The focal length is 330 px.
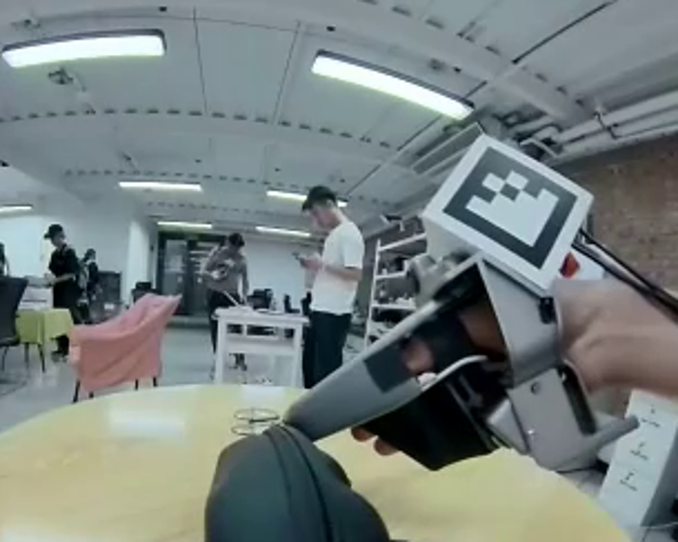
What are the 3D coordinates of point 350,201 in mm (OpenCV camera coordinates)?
(191, -1183, 5943)

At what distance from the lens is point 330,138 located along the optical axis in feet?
13.649

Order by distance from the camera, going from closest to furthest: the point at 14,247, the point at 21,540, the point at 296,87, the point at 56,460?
the point at 21,540 < the point at 56,460 < the point at 296,87 < the point at 14,247

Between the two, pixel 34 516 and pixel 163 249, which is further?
pixel 163 249

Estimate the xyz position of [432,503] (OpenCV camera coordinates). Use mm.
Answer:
(84, 186, 232)

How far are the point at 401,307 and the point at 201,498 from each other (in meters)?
4.300

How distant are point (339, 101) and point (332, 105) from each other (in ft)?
0.331

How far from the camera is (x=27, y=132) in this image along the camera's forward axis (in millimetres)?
3315

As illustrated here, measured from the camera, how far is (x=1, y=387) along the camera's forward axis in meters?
2.009

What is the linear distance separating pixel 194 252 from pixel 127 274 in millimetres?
1196

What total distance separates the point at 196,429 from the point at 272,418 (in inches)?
4.09

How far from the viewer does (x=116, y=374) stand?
1.808m

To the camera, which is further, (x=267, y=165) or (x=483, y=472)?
(x=267, y=165)

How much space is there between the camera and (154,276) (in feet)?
18.231

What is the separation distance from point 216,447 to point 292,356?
77.47 inches

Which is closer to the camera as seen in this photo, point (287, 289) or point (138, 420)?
point (138, 420)

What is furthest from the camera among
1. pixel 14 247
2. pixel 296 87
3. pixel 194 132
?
pixel 14 247

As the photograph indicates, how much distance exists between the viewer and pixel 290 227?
6.028 metres

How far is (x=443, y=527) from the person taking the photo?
0.645ft

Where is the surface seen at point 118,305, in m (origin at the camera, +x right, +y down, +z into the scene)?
(-3.588, 0.375, 4.920)

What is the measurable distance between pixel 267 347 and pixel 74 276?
306.4 cm

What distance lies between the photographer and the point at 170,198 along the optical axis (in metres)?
5.457

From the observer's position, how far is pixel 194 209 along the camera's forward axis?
5.608 metres
